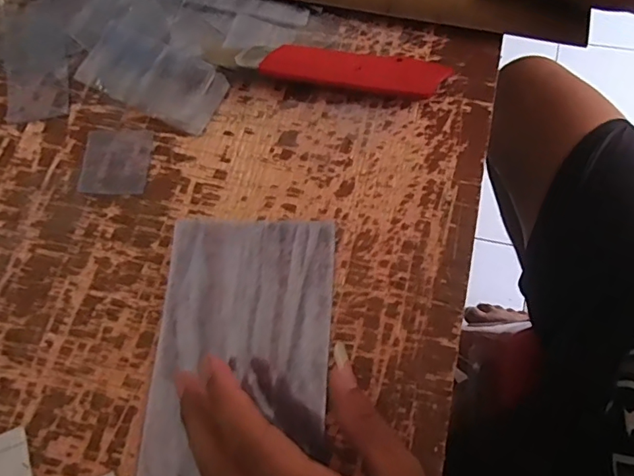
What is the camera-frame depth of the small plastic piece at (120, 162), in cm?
35.2
